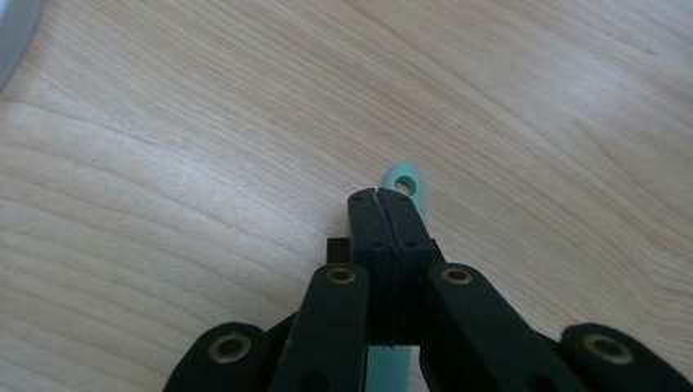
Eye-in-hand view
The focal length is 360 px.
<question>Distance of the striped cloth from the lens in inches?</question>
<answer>I don't see any striped cloth in this image.</answer>
<question>How far away from the viewer does the surface at <643, 312> sit in inches?</question>
<answer>around 5.0 in</answer>
<question>Point to a thin mint-green strip, then give the depth in inches.</question>
<answer><404, 180>, 5.0 in</answer>
<question>The surface at <554, 247> and the surface at <118, 280>: which is further from the camera?</question>
<answer>the surface at <554, 247></answer>
